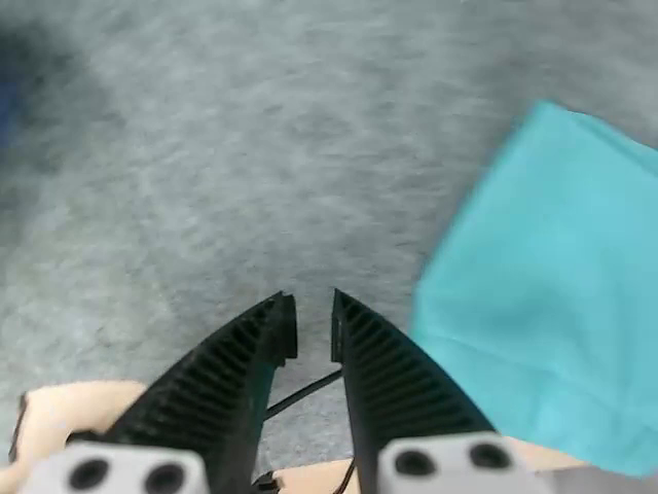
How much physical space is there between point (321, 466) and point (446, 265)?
150 millimetres

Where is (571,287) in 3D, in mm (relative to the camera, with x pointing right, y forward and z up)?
(114, 217, -21)

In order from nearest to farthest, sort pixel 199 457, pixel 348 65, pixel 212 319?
pixel 199 457 → pixel 348 65 → pixel 212 319

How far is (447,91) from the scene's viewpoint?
192 mm

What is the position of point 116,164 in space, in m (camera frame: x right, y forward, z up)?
(-0.092, 0.209, 0.035)

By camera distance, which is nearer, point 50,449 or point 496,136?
point 496,136

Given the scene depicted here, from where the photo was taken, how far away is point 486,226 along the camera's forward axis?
0.21 metres

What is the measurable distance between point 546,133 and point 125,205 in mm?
186

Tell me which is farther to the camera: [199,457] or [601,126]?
[601,126]

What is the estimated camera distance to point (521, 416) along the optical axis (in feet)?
0.78

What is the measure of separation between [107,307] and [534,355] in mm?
215

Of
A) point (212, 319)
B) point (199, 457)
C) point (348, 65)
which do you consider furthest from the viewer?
point (212, 319)

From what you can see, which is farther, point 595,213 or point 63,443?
point 63,443

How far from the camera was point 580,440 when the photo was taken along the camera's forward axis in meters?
0.24

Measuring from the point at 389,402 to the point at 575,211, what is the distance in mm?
153

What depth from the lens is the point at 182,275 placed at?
231 millimetres

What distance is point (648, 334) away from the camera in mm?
224

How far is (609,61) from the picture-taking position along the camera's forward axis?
18.5cm

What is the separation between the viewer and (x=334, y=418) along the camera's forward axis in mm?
265

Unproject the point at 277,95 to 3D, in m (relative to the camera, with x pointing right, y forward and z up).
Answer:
(-0.019, 0.195, 0.061)

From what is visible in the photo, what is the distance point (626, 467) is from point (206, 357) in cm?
25.7

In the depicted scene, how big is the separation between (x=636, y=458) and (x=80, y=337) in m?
0.30

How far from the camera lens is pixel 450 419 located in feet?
0.29
